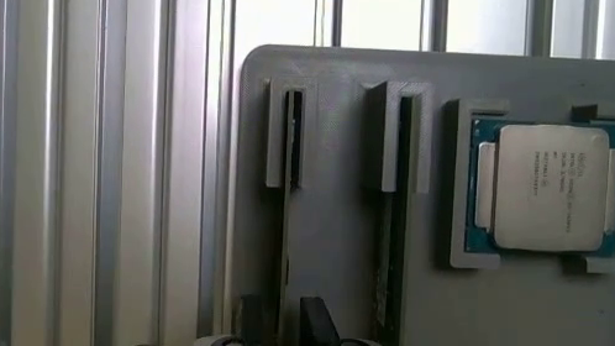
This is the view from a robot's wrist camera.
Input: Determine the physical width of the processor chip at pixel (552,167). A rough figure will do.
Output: 4 cm
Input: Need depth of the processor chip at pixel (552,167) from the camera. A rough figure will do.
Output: 16 cm
